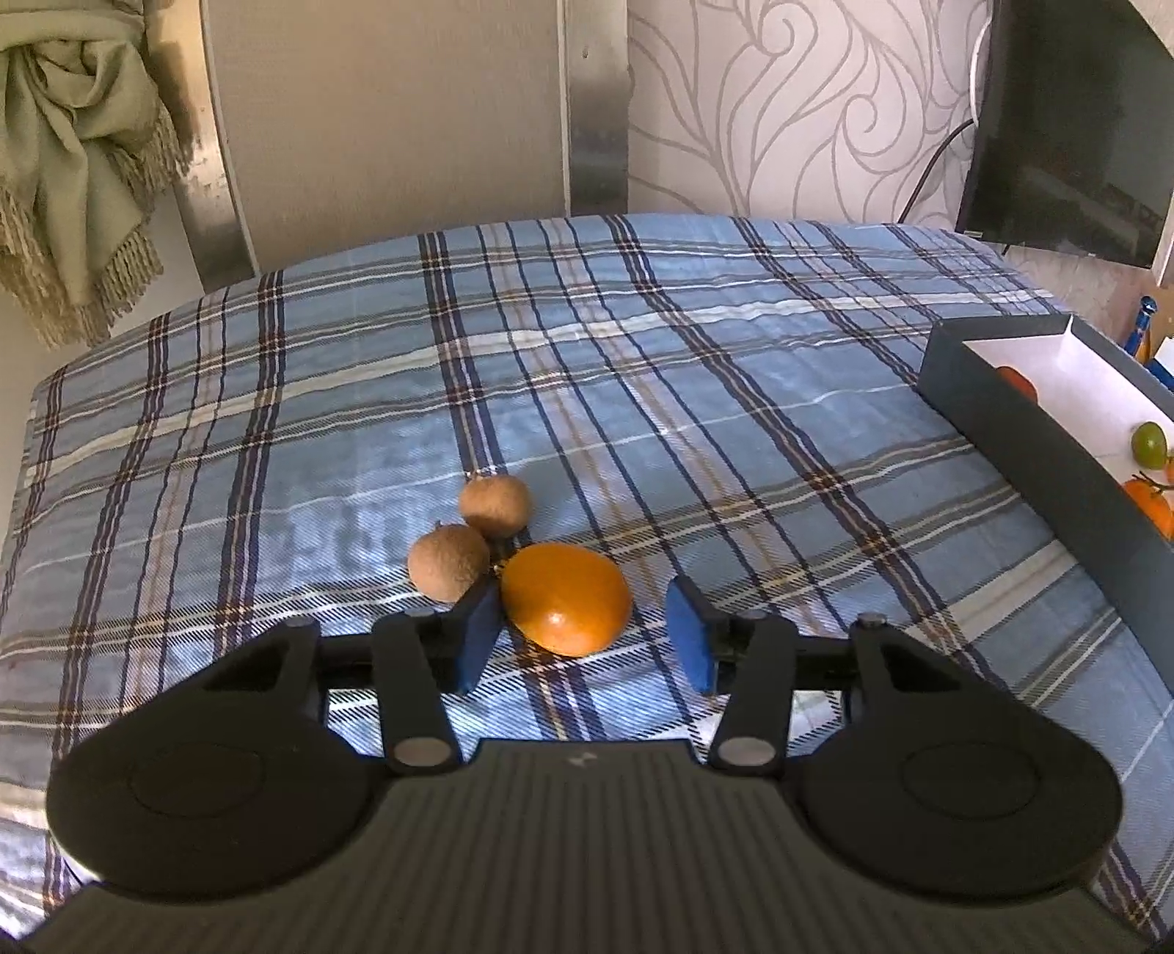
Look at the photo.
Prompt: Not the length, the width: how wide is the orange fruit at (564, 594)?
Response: about 3.8 cm

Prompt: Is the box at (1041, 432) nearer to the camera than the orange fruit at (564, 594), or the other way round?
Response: the orange fruit

